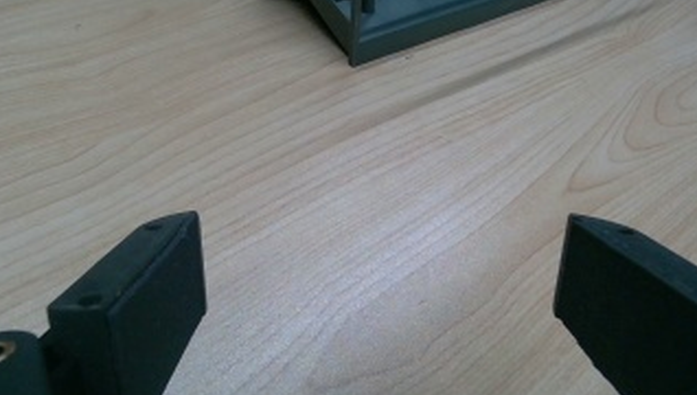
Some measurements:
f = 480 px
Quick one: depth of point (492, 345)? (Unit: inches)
~5.6 in
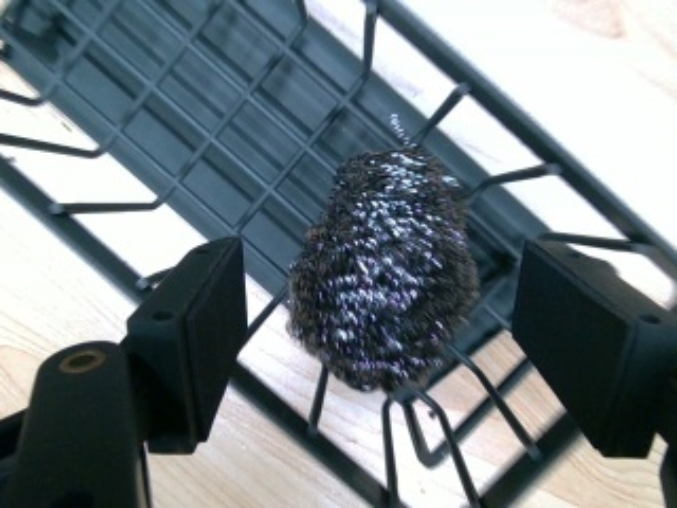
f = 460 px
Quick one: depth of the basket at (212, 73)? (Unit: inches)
~7.1 in
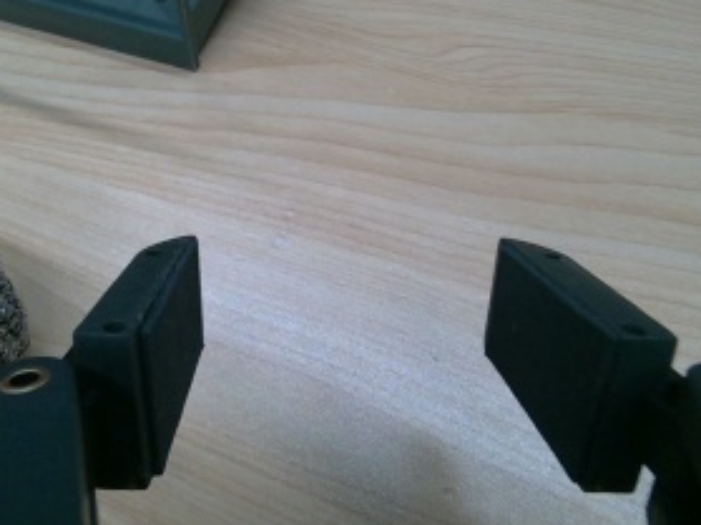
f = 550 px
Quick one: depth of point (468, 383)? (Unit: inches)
~5.3 in
